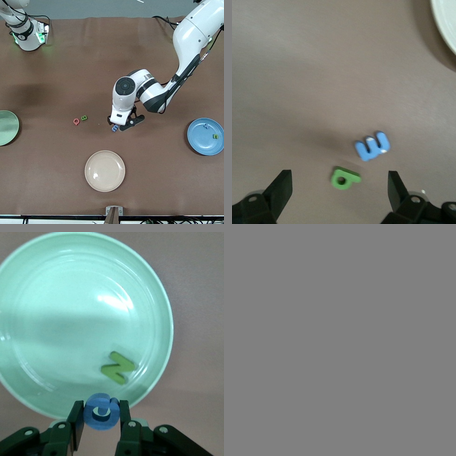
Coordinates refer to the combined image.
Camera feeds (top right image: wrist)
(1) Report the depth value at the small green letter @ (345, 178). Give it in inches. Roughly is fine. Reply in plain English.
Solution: I'd say 8 in.
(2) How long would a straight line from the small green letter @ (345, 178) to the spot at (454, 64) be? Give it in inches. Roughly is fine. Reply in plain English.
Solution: Roughly 7 in.
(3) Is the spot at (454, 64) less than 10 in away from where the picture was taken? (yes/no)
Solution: Yes.
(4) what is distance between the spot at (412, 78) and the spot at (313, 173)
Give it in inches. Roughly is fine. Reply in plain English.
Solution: It's about 6 in.
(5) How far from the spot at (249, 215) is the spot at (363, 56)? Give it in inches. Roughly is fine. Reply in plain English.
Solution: About 7 in apart.
